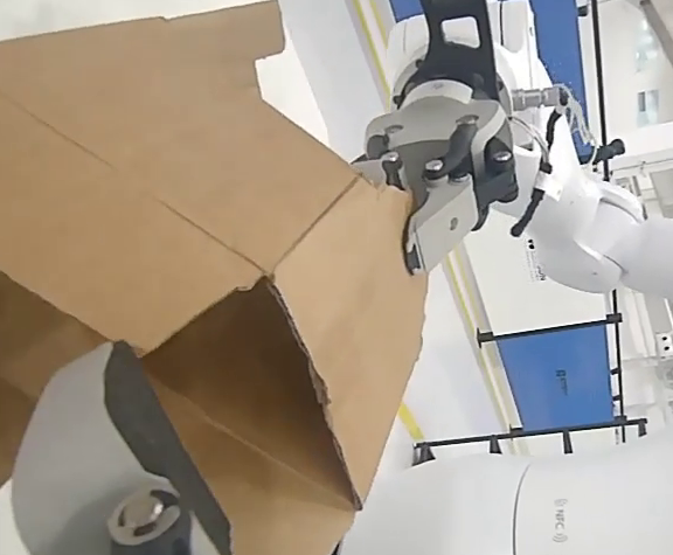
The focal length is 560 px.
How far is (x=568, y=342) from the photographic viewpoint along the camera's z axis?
3822mm

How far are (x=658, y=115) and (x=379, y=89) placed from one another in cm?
436.6

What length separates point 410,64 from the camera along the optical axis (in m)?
0.33

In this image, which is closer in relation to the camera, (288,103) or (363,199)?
(363,199)

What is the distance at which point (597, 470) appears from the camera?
1.395 ft

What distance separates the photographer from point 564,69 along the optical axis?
9.895 feet

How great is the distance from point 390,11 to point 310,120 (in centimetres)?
273.0

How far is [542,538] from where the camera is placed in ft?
1.32

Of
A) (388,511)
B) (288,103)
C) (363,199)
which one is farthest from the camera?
(288,103)

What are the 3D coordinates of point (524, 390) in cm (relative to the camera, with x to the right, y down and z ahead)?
(145.5, 87.8, 419.5)

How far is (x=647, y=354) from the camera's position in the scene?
15.580ft

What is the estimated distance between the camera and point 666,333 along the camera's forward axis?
15.684 feet

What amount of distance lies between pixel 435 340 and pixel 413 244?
10.581 ft

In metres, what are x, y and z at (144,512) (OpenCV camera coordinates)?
(-0.025, 0.031, 0.077)

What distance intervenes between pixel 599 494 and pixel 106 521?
42.6 cm

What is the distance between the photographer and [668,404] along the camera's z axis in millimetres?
4464

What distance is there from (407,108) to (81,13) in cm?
21.9

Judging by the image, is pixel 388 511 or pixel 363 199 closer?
pixel 363 199

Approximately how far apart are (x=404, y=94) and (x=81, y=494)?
0.974ft

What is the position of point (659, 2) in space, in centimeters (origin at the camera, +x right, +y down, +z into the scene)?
(368.7, -324.1, 621.5)

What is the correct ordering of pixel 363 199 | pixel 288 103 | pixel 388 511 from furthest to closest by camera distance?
pixel 288 103 → pixel 388 511 → pixel 363 199

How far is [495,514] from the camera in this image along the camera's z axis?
17.41 inches
